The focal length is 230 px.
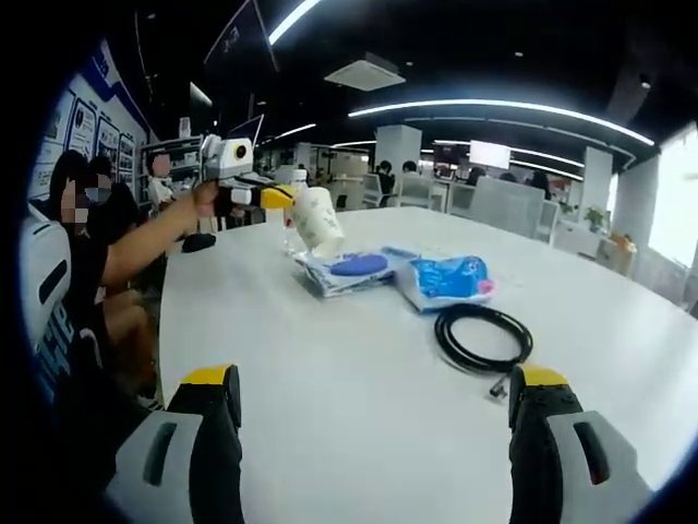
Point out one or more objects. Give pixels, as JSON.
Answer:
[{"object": "black short sleeve", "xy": [96, 268]}]

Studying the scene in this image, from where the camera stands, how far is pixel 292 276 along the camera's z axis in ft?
1.311

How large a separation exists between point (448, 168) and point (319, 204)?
3.780m

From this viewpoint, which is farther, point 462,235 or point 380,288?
point 462,235

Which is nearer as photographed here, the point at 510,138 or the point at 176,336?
the point at 176,336

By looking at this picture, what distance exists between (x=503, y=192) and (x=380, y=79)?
2.887 metres

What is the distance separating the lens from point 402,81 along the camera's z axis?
2681 mm

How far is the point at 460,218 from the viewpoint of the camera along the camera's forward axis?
40.68 inches

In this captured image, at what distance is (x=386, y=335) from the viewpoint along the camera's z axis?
27.5 centimetres

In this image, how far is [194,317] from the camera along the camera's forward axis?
258 mm

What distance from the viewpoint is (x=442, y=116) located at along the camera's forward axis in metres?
4.338

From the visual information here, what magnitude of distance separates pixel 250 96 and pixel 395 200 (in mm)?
2711

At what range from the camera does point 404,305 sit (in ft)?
1.113

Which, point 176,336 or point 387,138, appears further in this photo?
point 387,138

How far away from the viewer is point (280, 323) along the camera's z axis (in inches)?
10.95

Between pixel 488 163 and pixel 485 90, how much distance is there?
136.8 centimetres

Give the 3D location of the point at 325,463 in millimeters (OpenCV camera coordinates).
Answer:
(-33, 148, 125)

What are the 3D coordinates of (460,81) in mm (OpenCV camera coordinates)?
(1445, -2941, 2584)
